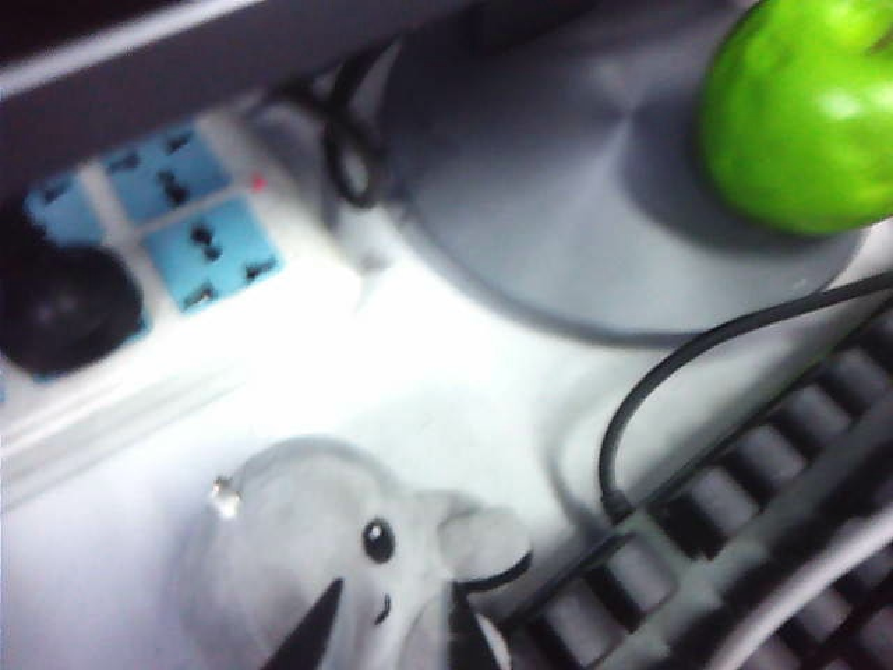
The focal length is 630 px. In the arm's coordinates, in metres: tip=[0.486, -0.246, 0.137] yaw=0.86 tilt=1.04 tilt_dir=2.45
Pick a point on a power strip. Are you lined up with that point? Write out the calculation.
Power strip: at (154, 253)
Going straight down, the gripper lands at: (419, 625)
Offset right in the image ~ -0.088 m
Offset up in the image ~ 0.105 m
Image right, in the arm's axes = (cos(yaw), sin(yaw)) = (cos(0.86), sin(0.86)) = (0.652, 0.758)
Image up, in the arm's axes = (-sin(yaw), cos(yaw)) = (-0.758, 0.652)
Move = offset right * image right + offset up * image up = -0.088 * (0.652, 0.758) + 0.105 * (-0.758, 0.652) = (-0.137, 0.002) m
Target = tip + move = (0.486, -0.246) + (-0.137, 0.002) = (0.349, -0.244) m
Distance to move = sqrt((-0.137)**2 + 0.002**2) = 0.137 m
Lined up (within 0.02 m)? 0.137 >= 0.02, so no
